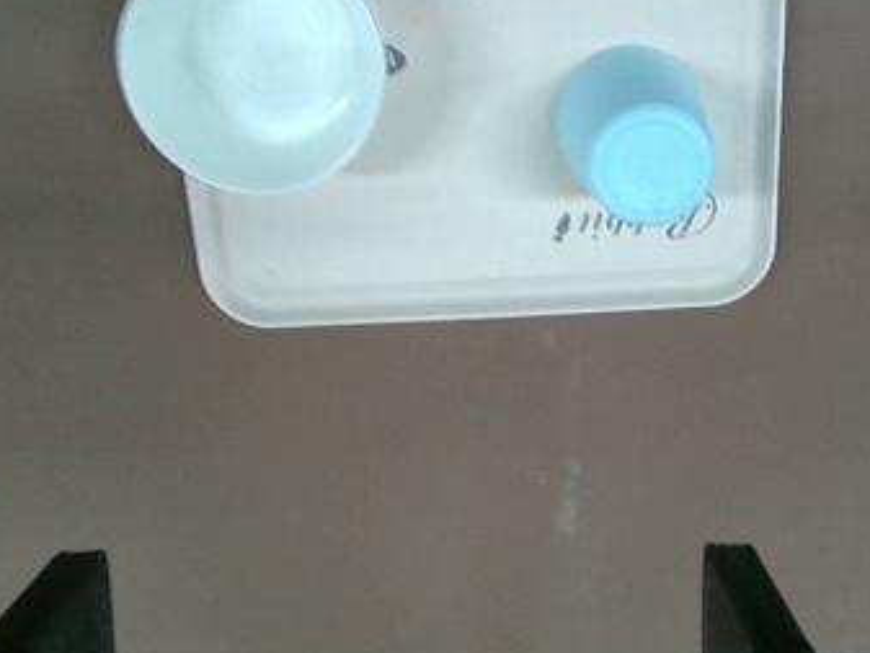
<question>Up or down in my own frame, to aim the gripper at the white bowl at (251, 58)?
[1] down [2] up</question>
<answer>2</answer>
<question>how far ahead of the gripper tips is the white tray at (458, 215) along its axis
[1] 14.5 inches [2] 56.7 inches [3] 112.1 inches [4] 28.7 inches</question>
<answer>1</answer>
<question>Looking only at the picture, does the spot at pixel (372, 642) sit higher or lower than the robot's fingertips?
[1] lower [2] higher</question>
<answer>1</answer>
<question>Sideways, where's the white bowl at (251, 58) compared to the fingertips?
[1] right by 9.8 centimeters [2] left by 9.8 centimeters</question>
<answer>2</answer>
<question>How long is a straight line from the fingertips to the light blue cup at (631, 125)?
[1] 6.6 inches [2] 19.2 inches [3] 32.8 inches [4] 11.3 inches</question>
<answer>4</answer>
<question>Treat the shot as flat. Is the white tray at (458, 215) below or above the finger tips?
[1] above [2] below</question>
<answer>1</answer>
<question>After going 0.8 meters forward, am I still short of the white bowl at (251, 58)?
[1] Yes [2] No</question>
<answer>2</answer>
